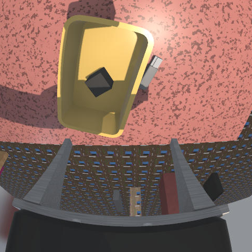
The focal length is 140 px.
Could you check if the bin @ (90,57) is closer to the camera than 30 cm? (Y/N) Y
Of the two, the spot at pixel (72,168) and the block @ (99,82), which is closest to the camera? the block @ (99,82)
the depth at the plug @ (150,72)? I need it in cm. 18.9 cm
What's the distance to the spot at pixel (166,117) from the camera position? I need it in cm. 25.3 cm
Nearer to camera: the spot at pixel (231,91), or the spot at pixel (96,157)? the spot at pixel (231,91)
Which one is closer to the lens, the spot at pixel (183,25) or the spot at pixel (207,148), in this image? the spot at pixel (183,25)
